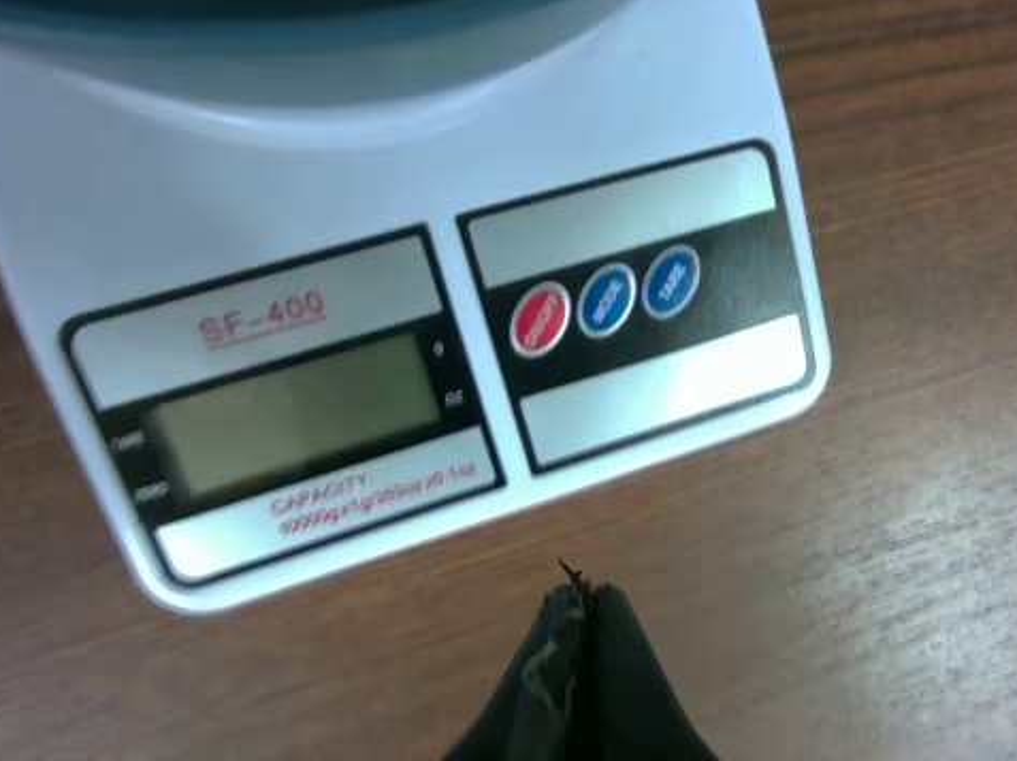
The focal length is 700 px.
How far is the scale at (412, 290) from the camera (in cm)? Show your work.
Real span ≈ 15.3 cm
Edge pixels: (24, 336), (777, 85)
Span in pixels = √((777 - 24)² + (336 - 85)²) = 794 px
Distance from the camera = focal length × real span / span in pixels = 700 × 15.3 / 794 = 13.5 cm
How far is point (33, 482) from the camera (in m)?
0.143
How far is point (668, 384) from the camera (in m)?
0.151
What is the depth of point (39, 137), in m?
0.120
